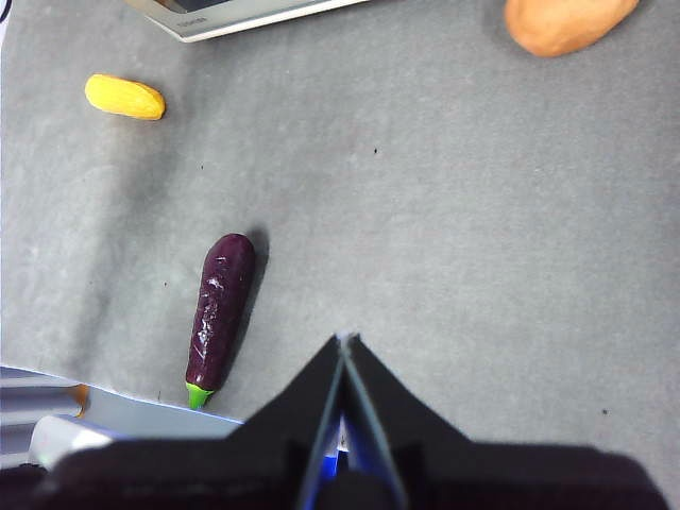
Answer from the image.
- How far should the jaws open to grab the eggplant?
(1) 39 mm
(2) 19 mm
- 1
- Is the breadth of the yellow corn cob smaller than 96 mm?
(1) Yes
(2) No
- 1
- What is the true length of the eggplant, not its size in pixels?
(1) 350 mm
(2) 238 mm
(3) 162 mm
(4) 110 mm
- 3
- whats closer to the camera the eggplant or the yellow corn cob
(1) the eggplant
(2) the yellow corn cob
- 1
